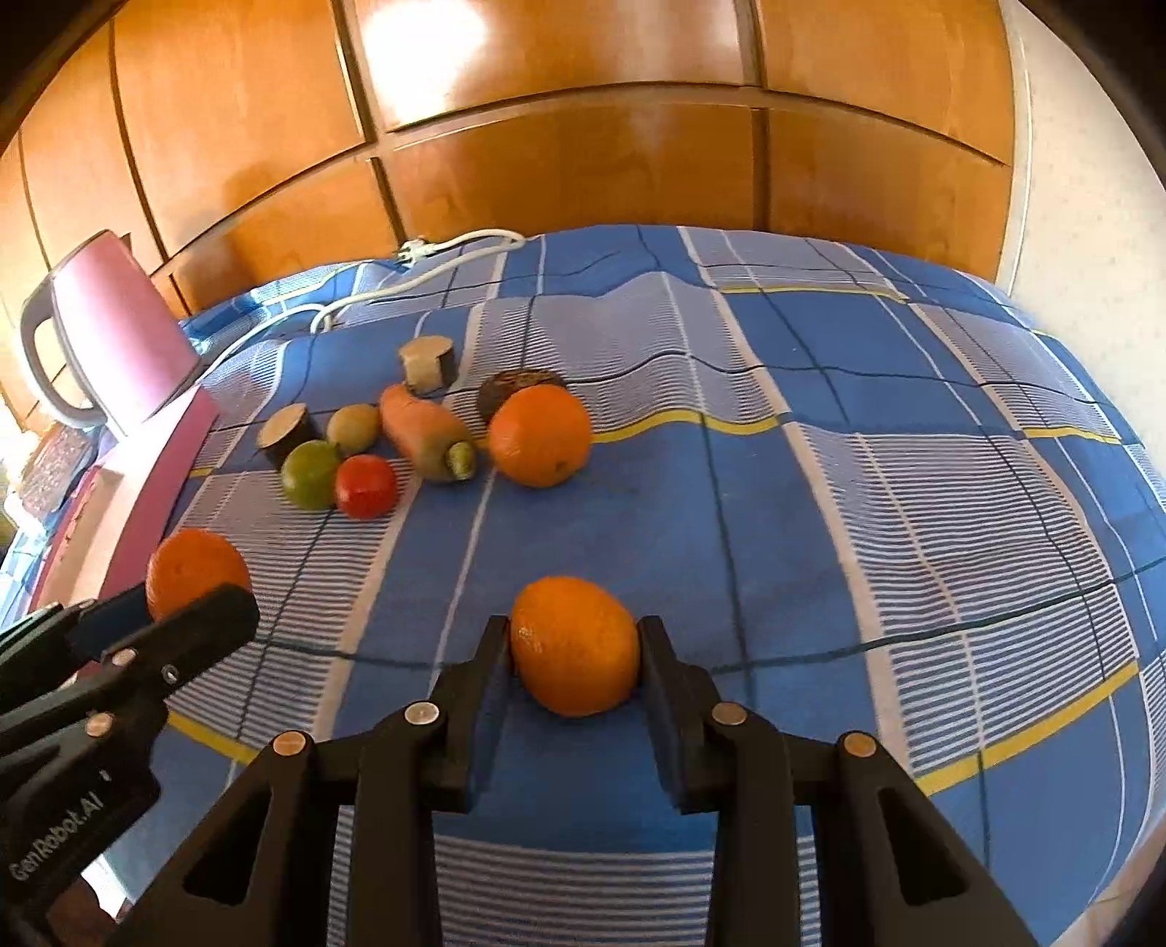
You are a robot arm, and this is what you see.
Question: Counting sideways only, which of the big orange at (x=573, y=636) or the green lime at (x=310, y=468) sits farther from the left side of the frame?
Answer: the big orange

Question: If this photo were rotated 180 degrees, which would then sit nearer the bottom edge, the carrot at (x=427, y=432) or the big orange at (x=573, y=636)?
Answer: the carrot

Question: A tight bounding box around the red tomato at (x=366, y=481) must grow to also include the big orange at (x=573, y=636). Which side edge has to be pushed outward, the left or right one?
Answer: right

Question: If I tell someone to run a cable straight from the camera to one object, which needs more cable, the big orange at (x=573, y=636) or the carrot at (x=427, y=432)?
Answer: the carrot

